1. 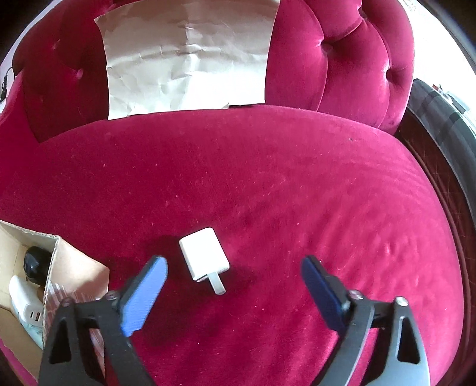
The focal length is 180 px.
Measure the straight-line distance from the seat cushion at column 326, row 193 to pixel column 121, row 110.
roughly 370 mm
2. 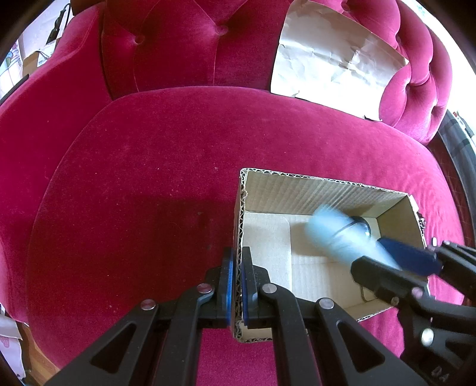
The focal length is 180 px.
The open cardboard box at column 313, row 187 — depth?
roughly 145 mm
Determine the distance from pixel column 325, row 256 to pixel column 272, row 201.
roughly 85 mm
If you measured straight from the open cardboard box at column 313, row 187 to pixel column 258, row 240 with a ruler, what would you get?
roughly 73 mm
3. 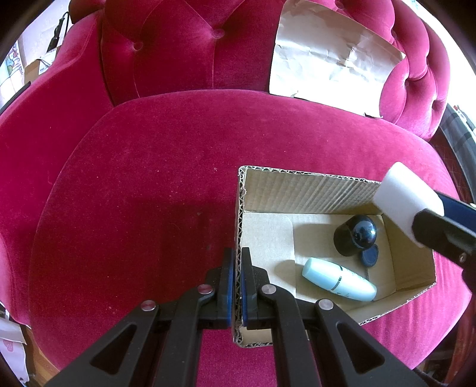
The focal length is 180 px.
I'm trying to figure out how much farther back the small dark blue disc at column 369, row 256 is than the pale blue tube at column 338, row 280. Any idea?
roughly 26 mm
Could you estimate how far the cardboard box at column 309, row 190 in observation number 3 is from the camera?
roughly 148 mm
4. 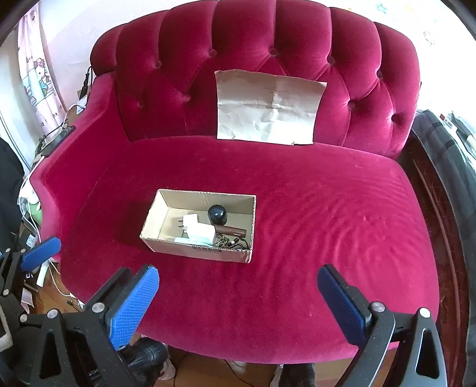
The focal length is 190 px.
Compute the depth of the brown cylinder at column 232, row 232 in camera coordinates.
roughly 382 mm
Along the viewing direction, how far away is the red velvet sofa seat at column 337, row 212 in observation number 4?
roughly 410 mm
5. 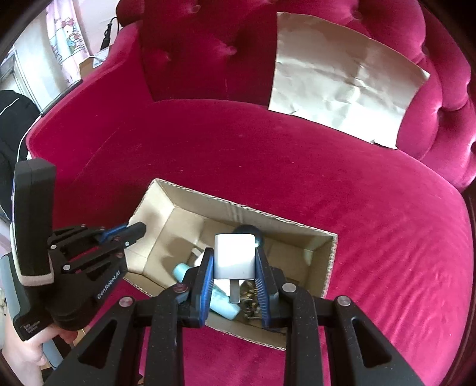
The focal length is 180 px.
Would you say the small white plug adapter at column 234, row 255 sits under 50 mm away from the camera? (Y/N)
N
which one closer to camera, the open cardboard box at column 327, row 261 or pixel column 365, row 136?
the open cardboard box at column 327, row 261
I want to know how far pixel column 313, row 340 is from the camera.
roughly 45 mm
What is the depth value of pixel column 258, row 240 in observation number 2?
roughly 176 mm
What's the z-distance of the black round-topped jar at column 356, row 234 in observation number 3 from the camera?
roughly 143 mm
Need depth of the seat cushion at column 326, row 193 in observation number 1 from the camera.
roughly 175 mm
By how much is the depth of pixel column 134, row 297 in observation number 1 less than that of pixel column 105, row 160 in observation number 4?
503 mm
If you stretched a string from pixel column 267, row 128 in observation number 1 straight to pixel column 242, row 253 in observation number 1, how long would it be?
roughly 177 mm
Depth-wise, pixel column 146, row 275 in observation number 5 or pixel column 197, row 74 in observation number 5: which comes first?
pixel column 146, row 275 in observation number 5
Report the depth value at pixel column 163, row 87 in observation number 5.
roughly 429 mm
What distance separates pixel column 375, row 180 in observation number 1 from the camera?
roughly 190 mm
